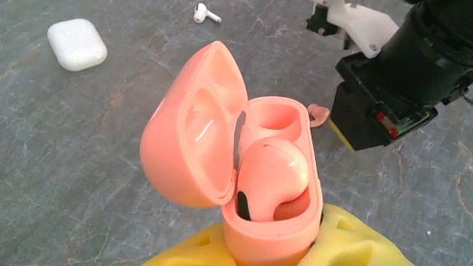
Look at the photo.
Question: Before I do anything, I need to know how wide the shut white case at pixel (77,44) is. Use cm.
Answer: Approximately 4.5 centimetres

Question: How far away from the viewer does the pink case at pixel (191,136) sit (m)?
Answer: Approximately 0.077 metres

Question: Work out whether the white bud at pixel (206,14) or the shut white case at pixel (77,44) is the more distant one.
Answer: The white bud

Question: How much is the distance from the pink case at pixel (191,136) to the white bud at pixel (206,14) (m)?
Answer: Approximately 0.362 metres

